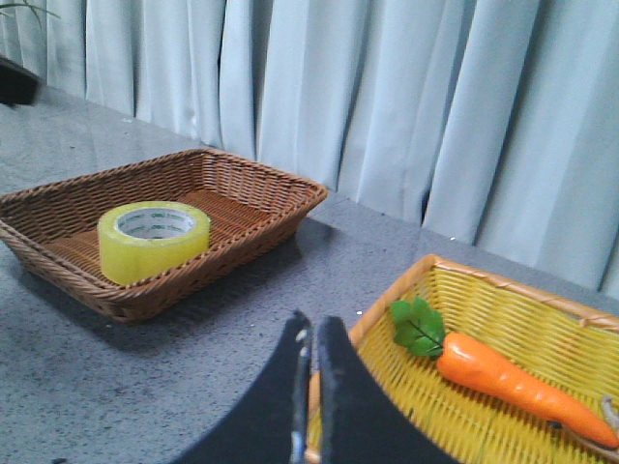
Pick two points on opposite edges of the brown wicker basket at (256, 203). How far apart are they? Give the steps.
Physical span ~ 33.3 cm
Opposite edges: (28, 268), (326, 195)
Apparent span = sqrt((326 - 28)**2 + (268 - 195)**2) = 307 px
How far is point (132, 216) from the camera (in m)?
0.509
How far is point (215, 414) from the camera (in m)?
0.361
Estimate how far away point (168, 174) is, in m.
0.661
